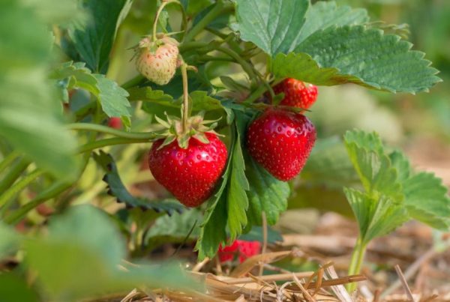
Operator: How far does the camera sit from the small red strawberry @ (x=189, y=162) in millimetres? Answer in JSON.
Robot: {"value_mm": 457}
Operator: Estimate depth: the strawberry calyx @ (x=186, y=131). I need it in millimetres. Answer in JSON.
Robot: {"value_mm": 458}
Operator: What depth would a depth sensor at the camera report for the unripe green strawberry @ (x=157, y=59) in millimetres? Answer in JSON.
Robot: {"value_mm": 445}
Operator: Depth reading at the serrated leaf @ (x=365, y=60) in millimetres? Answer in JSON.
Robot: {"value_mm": 461}
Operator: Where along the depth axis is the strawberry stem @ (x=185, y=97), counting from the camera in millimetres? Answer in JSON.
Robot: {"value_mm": 445}
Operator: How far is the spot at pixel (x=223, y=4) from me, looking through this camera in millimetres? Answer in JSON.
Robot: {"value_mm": 489}
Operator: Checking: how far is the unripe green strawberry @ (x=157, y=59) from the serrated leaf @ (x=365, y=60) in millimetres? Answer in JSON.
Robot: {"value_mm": 89}
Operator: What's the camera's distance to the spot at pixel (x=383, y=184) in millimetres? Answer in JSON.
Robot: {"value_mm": 518}
